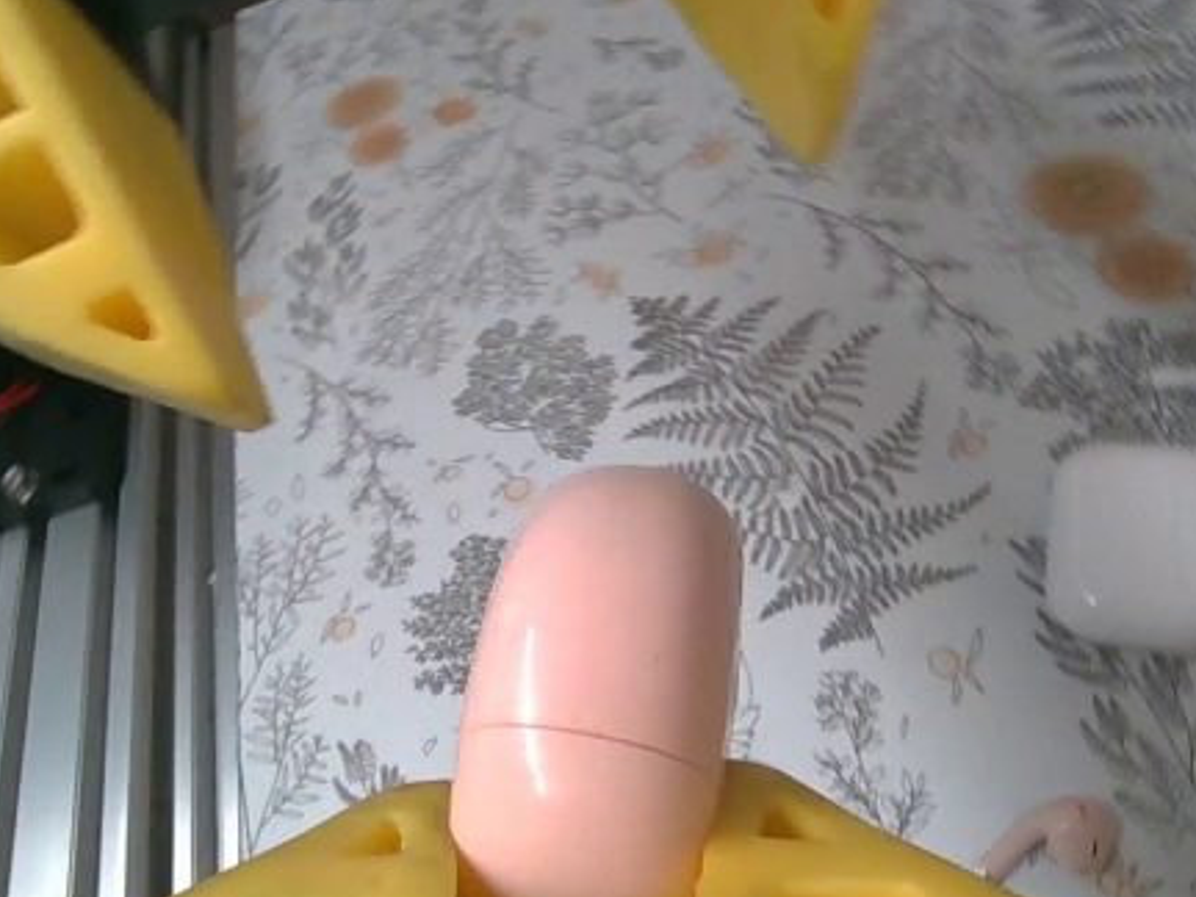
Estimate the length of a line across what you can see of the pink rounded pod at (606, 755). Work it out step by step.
Actual size ≈ 1.9 cm
Edges: (457, 737), (724, 770)
Size in the image = sqrt((724 - 457)^2 + (770 - 737)^2) = 269 px
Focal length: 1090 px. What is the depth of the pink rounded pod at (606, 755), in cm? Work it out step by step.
Distance = focal length * actual size / size in the image = 1090 * 1.9 / 269 = 7.7 cm
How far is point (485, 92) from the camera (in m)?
0.511
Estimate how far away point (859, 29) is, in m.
0.110
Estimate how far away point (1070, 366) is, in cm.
33.6
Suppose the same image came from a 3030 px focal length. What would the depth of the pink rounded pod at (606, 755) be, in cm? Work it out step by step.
Distance = focal length * actual size / size in the image = 3030 * 1.9 / 269 = 21.4 cm
